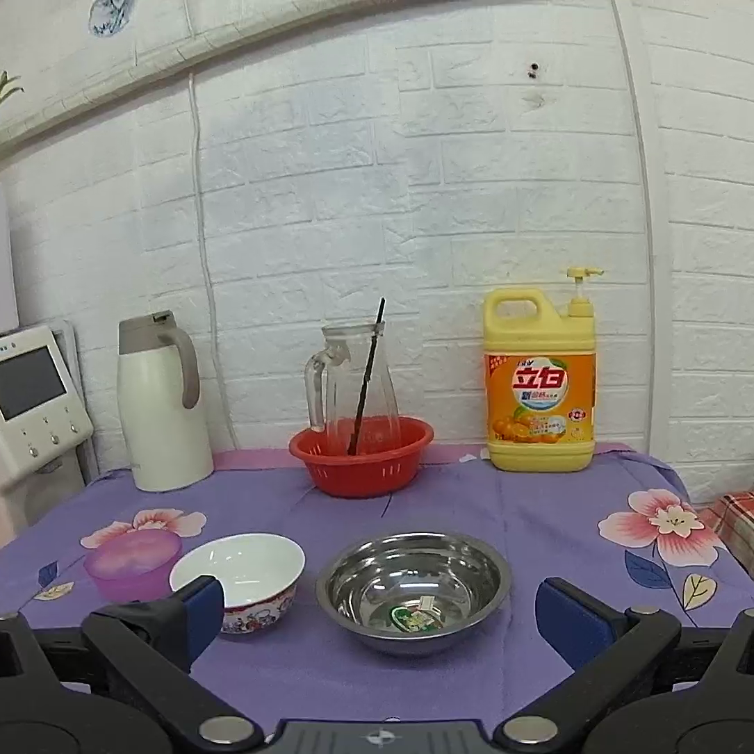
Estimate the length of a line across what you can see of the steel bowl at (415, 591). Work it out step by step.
True size ≈ 14.0 cm
Edges: (316, 593), (508, 593)
Size in pixels = 508 - 316 = 192 px
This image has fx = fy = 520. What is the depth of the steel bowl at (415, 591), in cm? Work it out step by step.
Distance = focal length × true size / size in pixels = 520 × 14.0 / 192 = 37.9 cm
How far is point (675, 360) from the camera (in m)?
0.69
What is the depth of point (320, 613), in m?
0.42
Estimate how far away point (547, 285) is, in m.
0.68
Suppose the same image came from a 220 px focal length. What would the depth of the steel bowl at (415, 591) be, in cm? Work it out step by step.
Distance = focal length × true size / size in pixels = 220 × 14.0 / 192 = 16.0 cm
